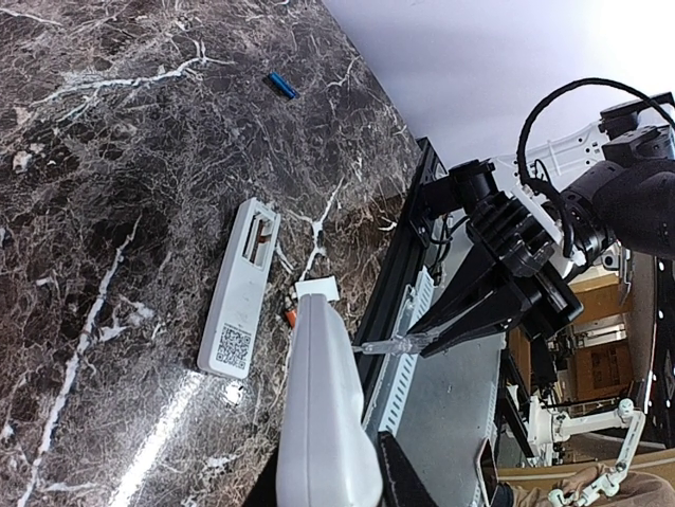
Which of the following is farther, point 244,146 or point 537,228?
point 244,146

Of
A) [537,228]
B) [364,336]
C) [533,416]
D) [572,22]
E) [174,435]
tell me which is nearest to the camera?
[537,228]

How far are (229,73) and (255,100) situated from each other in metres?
0.042

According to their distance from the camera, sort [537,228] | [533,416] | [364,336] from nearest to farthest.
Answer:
[537,228] → [364,336] → [533,416]

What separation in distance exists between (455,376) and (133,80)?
2.006 feet

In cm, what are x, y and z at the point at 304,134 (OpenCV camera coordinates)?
(-3.9, -14.1, 41.7)

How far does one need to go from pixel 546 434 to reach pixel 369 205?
878 mm

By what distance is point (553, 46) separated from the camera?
1.795 ft

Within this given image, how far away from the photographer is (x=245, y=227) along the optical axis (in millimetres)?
287

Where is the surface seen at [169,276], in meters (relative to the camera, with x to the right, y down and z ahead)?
(-0.122, 0.017, 0.245)

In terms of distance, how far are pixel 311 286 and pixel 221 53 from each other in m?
0.270

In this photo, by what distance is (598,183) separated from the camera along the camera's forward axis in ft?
0.693

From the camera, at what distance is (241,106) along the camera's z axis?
347mm

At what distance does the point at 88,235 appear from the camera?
0.663 ft

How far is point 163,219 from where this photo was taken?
25.2 cm

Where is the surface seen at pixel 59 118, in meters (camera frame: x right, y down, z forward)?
(-0.198, -0.098, 0.194)

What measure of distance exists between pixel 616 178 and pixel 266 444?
334 mm

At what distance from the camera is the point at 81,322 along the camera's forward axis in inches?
7.31

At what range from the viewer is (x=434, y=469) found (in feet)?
1.500

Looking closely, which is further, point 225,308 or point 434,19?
point 434,19

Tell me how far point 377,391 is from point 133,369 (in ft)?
0.902

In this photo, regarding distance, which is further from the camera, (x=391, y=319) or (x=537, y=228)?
(x=391, y=319)

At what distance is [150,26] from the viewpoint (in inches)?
10.65
